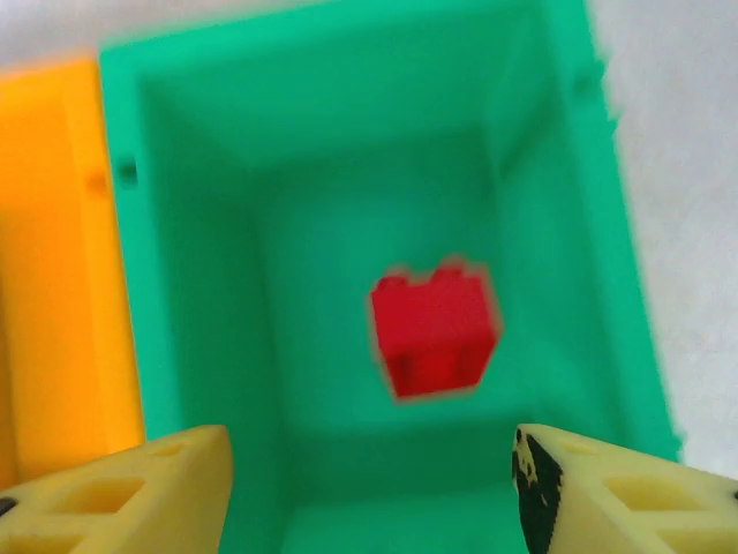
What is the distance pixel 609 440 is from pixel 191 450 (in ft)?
0.316

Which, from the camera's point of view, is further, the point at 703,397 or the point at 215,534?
the point at 703,397

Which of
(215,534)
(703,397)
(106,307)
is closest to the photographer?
(215,534)

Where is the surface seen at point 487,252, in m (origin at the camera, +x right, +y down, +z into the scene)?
(0.048, -0.010, 0.175)

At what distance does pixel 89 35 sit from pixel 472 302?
20.8 centimetres

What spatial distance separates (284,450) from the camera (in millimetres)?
175

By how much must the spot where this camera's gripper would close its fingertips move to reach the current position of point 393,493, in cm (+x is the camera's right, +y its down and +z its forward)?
(1.0, 4.9, 8.4)

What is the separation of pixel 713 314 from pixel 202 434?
0.182 metres

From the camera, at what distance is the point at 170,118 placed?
12.7 centimetres

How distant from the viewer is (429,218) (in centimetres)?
17.9

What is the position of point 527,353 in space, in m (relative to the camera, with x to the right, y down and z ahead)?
(0.061, 0.028, 0.169)

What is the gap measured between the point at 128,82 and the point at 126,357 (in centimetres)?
6.9

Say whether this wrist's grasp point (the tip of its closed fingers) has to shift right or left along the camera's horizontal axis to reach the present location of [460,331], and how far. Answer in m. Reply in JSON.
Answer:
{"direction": "right", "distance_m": 0.025}

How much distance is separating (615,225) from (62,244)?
210mm

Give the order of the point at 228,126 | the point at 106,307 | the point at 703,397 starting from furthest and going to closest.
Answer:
1. the point at 703,397
2. the point at 228,126
3. the point at 106,307

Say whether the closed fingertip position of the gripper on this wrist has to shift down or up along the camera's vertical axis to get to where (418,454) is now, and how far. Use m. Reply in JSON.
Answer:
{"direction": "down", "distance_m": 0.033}

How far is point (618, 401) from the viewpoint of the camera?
0.335 feet

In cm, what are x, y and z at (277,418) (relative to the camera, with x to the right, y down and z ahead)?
(-3.3, 5.4, 17.4)

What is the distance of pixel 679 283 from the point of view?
0.557 ft

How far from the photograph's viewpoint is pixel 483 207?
176 mm

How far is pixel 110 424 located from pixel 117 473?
4.9cm

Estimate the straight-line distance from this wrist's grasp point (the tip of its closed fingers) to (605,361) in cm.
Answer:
5.9

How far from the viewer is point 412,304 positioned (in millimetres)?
127

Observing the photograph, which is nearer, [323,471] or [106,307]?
[106,307]

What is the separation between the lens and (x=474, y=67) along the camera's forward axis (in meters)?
0.130

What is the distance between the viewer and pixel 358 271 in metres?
0.181

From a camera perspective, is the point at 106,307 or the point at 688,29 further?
the point at 688,29
